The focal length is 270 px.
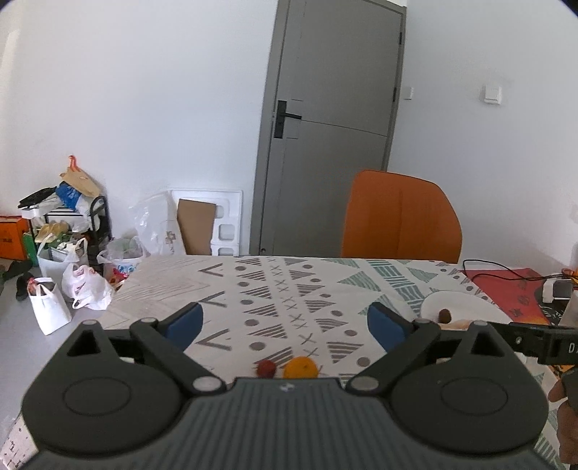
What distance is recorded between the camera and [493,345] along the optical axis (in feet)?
0.225

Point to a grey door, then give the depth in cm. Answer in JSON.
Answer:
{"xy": [325, 137], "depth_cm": 159.0}

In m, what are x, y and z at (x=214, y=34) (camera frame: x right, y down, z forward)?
(-0.434, -1.231, 1.208)

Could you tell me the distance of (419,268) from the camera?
21.85 inches

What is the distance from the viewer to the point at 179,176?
154.3 cm

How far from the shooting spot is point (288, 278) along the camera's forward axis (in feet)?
1.522

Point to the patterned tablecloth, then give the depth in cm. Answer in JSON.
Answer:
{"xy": [289, 289], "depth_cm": 43.0}

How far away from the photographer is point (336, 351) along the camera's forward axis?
0.314 m

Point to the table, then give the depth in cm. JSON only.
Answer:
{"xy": [253, 289], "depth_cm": 41.9}

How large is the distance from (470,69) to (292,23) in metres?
1.054

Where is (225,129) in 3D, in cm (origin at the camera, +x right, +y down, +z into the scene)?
(-36.3, -66.8, 147.9)

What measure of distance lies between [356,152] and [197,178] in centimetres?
103.6

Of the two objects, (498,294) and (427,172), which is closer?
(498,294)

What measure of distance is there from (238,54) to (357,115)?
2.760ft

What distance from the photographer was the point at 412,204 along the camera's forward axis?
83.3cm

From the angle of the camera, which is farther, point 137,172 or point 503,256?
point 137,172

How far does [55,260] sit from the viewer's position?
113.6cm

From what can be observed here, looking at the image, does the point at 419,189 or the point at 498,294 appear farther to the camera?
the point at 419,189

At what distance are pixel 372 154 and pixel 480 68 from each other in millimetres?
957

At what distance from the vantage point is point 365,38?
4.375 feet

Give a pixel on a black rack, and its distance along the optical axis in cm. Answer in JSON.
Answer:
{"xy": [72, 224], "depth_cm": 132.0}
